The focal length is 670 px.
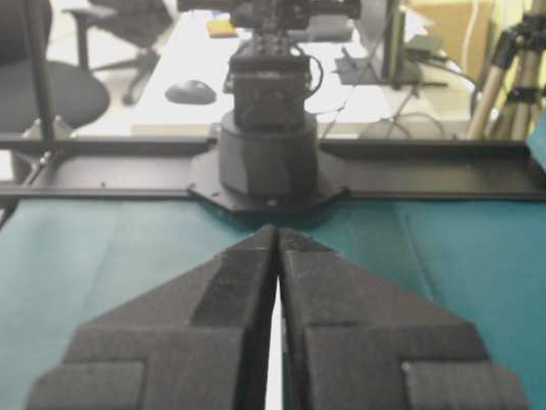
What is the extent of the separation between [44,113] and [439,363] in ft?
2.48

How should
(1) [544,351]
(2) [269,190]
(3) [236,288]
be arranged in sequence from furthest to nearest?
(2) [269,190] > (1) [544,351] > (3) [236,288]

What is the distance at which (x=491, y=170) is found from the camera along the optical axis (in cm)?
76.1

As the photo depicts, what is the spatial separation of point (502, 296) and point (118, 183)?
0.42m

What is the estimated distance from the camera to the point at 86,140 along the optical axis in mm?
804

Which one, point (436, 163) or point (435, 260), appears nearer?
point (435, 260)

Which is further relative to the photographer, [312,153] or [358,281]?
[312,153]

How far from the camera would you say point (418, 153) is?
79.6 centimetres

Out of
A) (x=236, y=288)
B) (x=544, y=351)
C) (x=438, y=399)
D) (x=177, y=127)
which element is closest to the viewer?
(x=438, y=399)

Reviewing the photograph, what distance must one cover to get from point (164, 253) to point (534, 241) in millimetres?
339

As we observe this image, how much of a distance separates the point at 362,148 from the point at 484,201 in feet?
0.55

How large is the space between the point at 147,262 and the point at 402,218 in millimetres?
246

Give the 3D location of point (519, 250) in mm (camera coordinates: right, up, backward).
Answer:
(222, -41, -599)

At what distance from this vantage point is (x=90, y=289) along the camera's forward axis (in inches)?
21.76

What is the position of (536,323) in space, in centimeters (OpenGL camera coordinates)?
(20.1, -9.1, -50.8)

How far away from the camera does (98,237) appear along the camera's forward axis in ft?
2.05

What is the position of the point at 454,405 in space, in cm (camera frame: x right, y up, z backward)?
(2.1, -2.3, -7.7)

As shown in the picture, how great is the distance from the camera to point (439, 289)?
1.787ft

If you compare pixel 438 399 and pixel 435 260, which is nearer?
pixel 438 399

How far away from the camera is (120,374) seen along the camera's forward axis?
8.0 centimetres

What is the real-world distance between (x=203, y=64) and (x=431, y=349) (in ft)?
3.96

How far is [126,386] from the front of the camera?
0.08 metres

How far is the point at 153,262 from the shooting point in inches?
23.10
